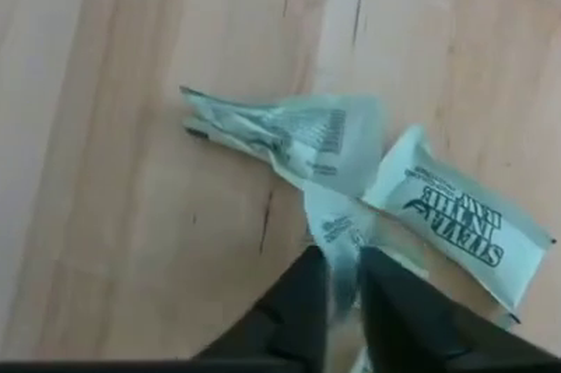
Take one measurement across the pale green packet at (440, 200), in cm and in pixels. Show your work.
Actual size ≈ 5.8 cm
Opposite edges: (385, 158), (534, 272)
Size in the image = √((534 − 385)² + (272 − 158)²) = 188 px
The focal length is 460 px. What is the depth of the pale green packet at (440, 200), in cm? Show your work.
Depth = focal length × actual size / size in the image = 460 × 5.8 / 188 = 14.2 cm
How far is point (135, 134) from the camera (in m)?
0.129
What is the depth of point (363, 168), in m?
0.133
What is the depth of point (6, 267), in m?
0.118
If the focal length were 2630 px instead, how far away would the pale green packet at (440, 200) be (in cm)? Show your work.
Depth = focal length × actual size / size in the image = 2630 × 5.8 / 188 = 81.1 cm
